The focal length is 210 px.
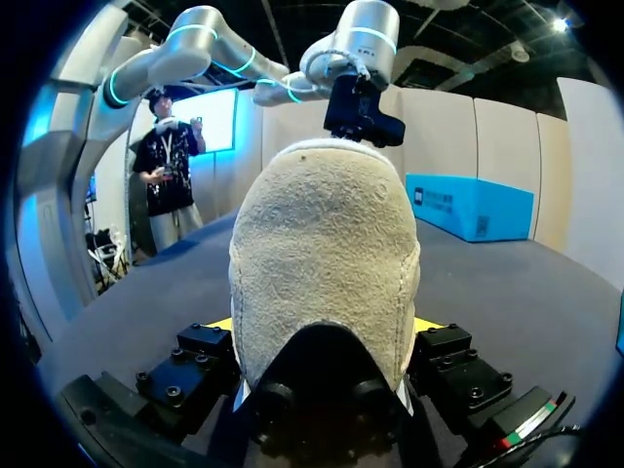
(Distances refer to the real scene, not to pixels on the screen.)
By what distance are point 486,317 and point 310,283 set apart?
19.6 cm

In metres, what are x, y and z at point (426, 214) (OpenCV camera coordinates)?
(0.300, -0.077, 0.553)

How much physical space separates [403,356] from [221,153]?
2.121 m

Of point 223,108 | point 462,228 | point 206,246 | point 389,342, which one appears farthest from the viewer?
point 223,108

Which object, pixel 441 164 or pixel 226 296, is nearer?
pixel 226 296

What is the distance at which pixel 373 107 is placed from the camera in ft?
0.732

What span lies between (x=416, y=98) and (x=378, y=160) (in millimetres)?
2176

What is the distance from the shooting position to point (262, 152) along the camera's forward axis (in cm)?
183.7

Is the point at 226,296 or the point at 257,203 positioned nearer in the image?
the point at 257,203

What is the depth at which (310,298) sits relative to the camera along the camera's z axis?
60 mm

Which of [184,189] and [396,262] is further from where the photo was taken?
[184,189]

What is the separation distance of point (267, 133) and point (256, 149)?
0.651 ft

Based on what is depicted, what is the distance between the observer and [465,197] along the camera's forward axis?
1.228 feet

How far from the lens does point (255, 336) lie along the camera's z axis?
61 millimetres

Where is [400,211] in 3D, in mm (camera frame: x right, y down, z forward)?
(26, -10, 67)

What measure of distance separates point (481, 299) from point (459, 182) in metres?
0.321

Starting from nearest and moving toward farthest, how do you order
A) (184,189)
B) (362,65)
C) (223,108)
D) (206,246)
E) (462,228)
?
(362,65)
(206,246)
(462,228)
(184,189)
(223,108)

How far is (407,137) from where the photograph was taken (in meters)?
1.702

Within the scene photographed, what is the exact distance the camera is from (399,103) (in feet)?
5.268

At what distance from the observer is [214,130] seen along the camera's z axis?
1548mm

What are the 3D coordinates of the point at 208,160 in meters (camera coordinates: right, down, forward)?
(-1.141, -0.776, 1.657)

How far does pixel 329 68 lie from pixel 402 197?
28.2 cm

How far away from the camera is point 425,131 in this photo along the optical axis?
62.88 inches
